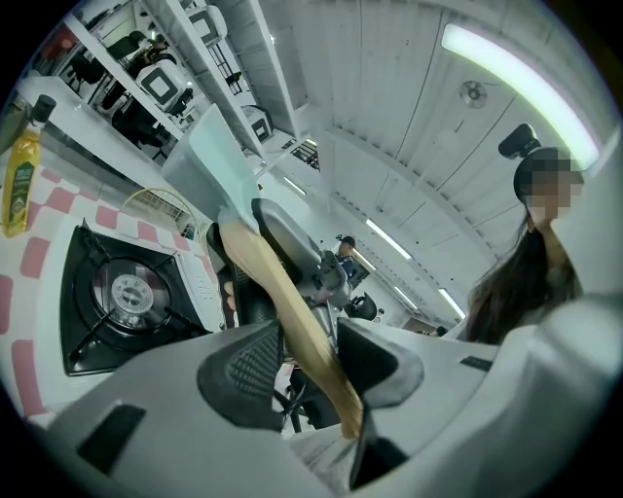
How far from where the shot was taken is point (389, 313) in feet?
15.25

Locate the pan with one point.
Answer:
(219,161)

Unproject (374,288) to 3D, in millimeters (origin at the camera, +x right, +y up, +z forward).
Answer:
(2242, -1357, 4821)

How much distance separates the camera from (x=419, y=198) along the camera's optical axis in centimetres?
195.0

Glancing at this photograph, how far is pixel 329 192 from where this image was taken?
3.94m

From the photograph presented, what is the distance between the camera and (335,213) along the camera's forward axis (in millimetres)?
4632

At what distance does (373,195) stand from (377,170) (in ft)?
2.29

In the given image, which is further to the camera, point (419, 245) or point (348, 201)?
point (348, 201)

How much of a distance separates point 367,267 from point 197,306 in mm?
5097

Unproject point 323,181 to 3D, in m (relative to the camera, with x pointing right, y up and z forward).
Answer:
(0.326, 1.661, 3.363)

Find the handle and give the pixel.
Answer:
[282, 311]

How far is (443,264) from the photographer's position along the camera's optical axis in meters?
2.49

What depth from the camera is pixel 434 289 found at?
10.394 feet

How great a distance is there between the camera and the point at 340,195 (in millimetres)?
3972

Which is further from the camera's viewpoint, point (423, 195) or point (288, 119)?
point (423, 195)

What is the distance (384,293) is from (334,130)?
195.35 inches

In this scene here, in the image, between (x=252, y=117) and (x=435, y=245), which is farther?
(x=435, y=245)

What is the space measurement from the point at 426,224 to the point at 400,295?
339.7 centimetres

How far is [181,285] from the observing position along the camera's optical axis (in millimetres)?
235
